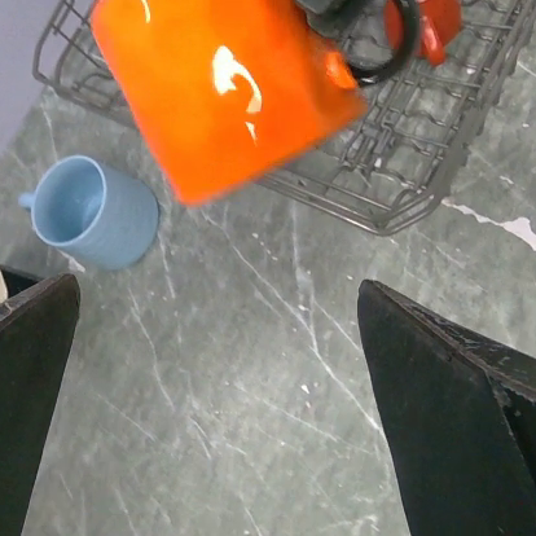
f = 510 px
[request] If the robot grabbed the orange mug located at (x=232, y=88) when it meant to grab the light blue mug located at (x=100, y=232), did it err to the right or left?
[reply] right
[request] If some code reports x(the orange mug located at (x=232, y=88)) > x(the light blue mug located at (x=100, y=232)) for this photo, which way across the image, left or right, does its x-axis run?
[reply] right
[request] Comparing closeness to the camera, which of these claims is accurate: the light blue mug located at (x=100, y=232) is nearer or the orange mug located at (x=232, y=88) is nearer?
[reply] the orange mug is nearer
